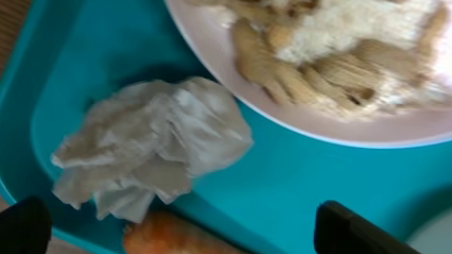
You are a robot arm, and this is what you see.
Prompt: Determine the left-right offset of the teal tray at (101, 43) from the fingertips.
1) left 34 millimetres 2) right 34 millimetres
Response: 1) left 34 millimetres

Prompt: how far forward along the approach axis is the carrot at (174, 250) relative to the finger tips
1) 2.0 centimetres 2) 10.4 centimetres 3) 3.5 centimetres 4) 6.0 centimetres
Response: 3) 3.5 centimetres

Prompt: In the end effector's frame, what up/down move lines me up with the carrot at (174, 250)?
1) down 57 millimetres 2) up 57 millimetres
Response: 1) down 57 millimetres

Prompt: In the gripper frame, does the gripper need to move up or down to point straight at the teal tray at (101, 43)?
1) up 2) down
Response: 1) up

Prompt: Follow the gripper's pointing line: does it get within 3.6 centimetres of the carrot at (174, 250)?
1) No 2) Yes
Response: 1) No

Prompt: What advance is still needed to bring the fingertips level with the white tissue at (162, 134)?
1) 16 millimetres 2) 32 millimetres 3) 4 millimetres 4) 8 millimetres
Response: 2) 32 millimetres

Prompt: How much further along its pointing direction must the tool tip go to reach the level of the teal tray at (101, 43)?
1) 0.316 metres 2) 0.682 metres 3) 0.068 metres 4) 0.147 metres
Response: 3) 0.068 metres

